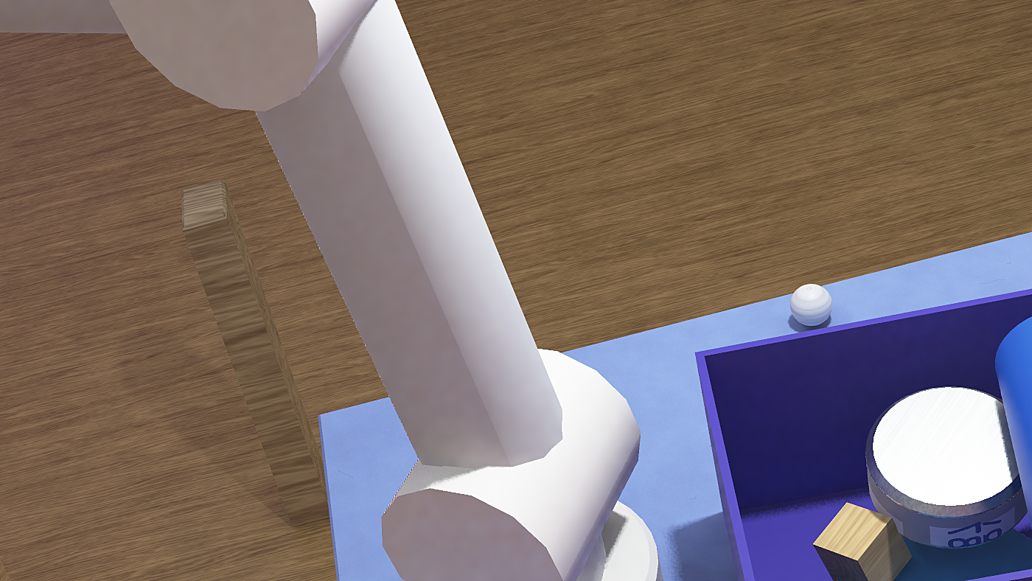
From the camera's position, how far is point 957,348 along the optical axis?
39.46 inches

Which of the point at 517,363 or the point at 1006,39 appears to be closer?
the point at 517,363

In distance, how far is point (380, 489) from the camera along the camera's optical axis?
3.748 feet

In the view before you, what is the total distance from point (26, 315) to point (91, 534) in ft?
1.947

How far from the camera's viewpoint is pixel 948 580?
95.5 centimetres

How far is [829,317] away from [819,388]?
0.184 m

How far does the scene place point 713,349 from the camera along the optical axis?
0.998 metres

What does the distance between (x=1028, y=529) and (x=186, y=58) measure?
1.720 ft

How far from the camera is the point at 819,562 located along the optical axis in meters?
1.020

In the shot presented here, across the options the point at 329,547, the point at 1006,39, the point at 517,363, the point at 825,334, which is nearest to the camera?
the point at 517,363

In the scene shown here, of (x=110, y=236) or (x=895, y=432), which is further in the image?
(x=110, y=236)

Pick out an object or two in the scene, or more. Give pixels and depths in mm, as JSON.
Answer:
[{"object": "block", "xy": [862, 546], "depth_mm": 944}]

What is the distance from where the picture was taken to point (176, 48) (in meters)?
0.794

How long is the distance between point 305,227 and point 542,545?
224.8cm

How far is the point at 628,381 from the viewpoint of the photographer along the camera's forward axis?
1178mm

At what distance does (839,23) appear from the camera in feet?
10.837

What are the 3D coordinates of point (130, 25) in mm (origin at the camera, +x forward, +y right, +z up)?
(797, -166, 114)

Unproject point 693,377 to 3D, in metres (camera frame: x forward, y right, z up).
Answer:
(1.168, 0.112, -0.055)
